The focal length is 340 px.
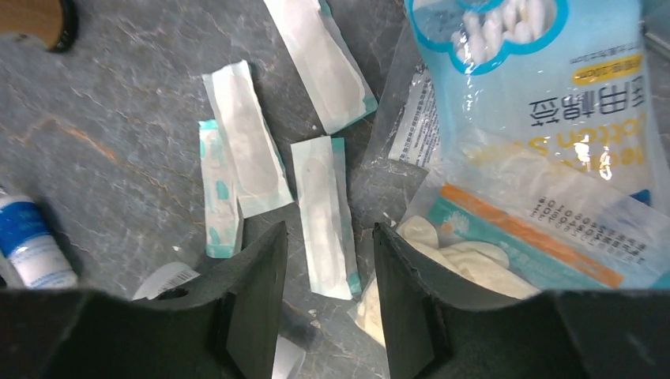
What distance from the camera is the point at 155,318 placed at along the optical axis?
0.043m

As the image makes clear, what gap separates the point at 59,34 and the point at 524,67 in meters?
0.292

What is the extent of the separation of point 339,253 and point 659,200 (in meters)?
0.139

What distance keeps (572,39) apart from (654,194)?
0.069 meters

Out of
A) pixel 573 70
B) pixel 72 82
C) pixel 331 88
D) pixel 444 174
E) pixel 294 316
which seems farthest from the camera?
pixel 72 82

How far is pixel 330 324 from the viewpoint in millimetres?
202

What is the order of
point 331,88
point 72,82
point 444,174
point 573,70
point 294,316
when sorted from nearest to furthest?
1. point 573,70
2. point 444,174
3. point 331,88
4. point 294,316
5. point 72,82

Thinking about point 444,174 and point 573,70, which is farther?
point 444,174

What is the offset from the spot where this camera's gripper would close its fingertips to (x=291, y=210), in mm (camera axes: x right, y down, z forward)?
(-23, -5, 53)

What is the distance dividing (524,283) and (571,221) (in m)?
0.033

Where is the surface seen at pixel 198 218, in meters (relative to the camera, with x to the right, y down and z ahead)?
(-0.089, 0.018, 0.226)

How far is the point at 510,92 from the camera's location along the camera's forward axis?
5.24 inches

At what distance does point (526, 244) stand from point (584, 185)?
32mm

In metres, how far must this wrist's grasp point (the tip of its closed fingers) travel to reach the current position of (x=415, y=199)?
0.044

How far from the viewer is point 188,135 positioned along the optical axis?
222mm

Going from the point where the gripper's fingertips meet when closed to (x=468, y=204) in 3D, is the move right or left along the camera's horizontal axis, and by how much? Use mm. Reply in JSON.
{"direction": "right", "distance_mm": 62}

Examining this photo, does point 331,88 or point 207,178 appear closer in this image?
point 331,88

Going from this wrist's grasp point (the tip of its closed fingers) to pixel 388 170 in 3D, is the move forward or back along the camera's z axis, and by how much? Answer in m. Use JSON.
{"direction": "forward", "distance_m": 0.030}

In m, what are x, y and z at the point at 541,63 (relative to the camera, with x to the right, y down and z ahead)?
(0.078, -0.047, 0.126)

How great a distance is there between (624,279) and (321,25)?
0.180 meters

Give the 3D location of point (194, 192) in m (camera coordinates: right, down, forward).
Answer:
(-0.092, 0.001, 0.225)

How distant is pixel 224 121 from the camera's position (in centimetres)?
19.9

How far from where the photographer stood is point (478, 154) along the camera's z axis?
0.145m

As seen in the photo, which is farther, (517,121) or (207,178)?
(207,178)

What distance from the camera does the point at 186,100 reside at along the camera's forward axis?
22.0 centimetres

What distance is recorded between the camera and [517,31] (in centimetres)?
12.7

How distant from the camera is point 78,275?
0.274 m
